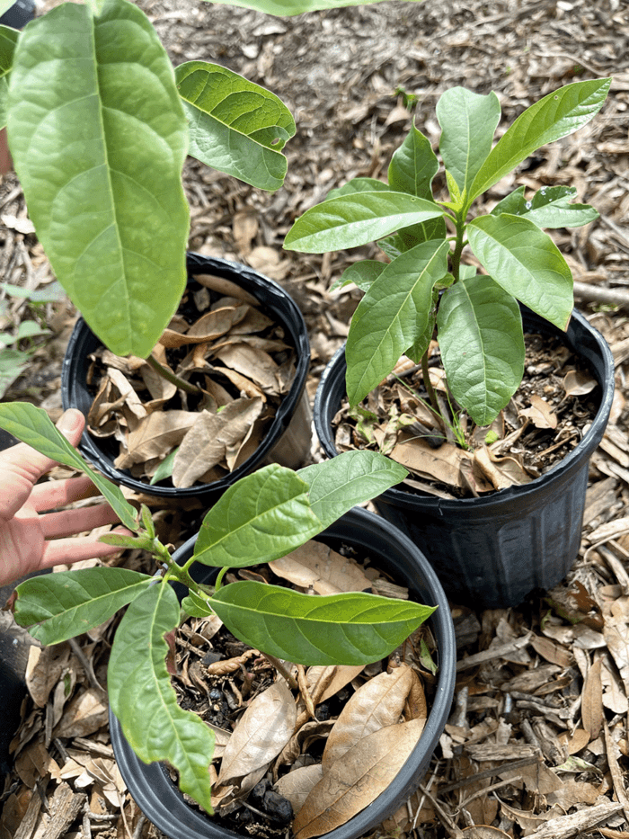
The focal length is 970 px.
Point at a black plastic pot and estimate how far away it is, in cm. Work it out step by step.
Location: (505, 517)
Opposite edges: (432, 563), (613, 388)
Apparent size = √((613 − 432)² + (563 − 388)²) = 252 px
True size ≈ 14.8 cm
Depth = focal length × true size ÷ apparent size = 970 × 14.8 ÷ 252 = 57.0 cm
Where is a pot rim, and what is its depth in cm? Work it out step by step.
Location: (507, 493)
Opposite edges: (326, 452), (606, 420)
Apparent size = √((606 − 326)² + (452 − 420)²) = 282 px
True size ≈ 15.5 cm
Depth = focal length × true size ÷ apparent size = 970 × 15.5 ÷ 282 = 53.3 cm
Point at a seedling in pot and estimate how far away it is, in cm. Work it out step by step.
Location: (443, 240)
Opposite edges: (354, 405), (572, 84)
Apparent size = √((572 − 354)² + (405 − 84)²) = 388 px
True size ≈ 19.4 cm
Depth = focal length × true size ÷ apparent size = 970 × 19.4 ÷ 388 = 48.5 cm
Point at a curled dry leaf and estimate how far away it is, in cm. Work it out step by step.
Location: (260, 733)
Opposite edges: (224, 785), (288, 690)
Apparent size = √((288 − 224)² + (785 − 690)²) = 115 px
True size ≈ 6.1 cm
Depth = focal length × true size ÷ apparent size = 970 × 6.1 ÷ 115 = 51.5 cm
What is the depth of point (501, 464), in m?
0.556
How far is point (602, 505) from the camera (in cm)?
67.5
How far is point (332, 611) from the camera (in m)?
0.405
